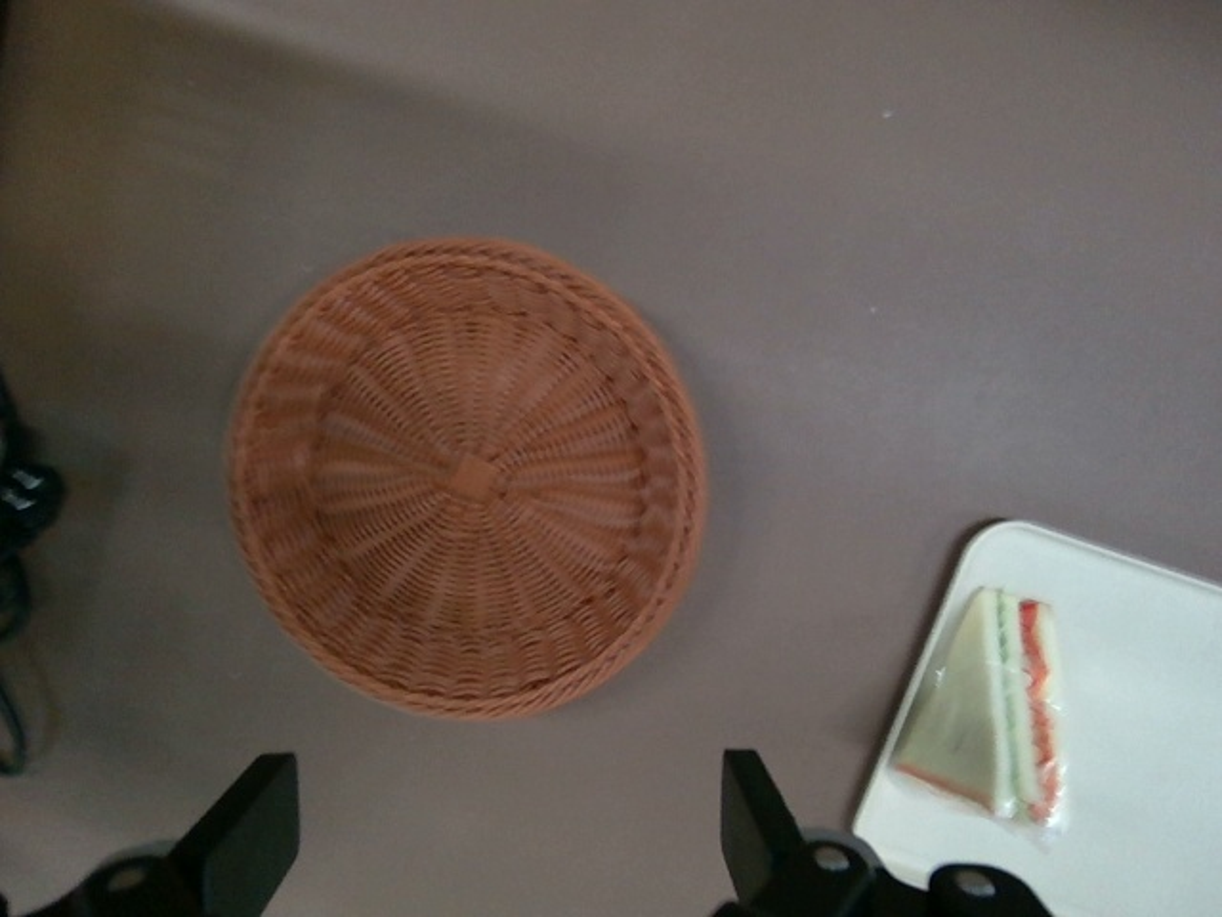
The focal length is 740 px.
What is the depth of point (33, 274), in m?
0.499
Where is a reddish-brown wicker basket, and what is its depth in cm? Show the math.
Location: (468, 457)
Endpoints: (467, 239), (467, 717)
Apparent span = 717 - 239 = 478 px
Actual span: about 29.3 cm
Depth = focal length * actual span / apparent span = 740 * 29.3 / 478 = 45.4 cm
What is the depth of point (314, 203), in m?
0.485
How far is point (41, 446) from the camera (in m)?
0.513
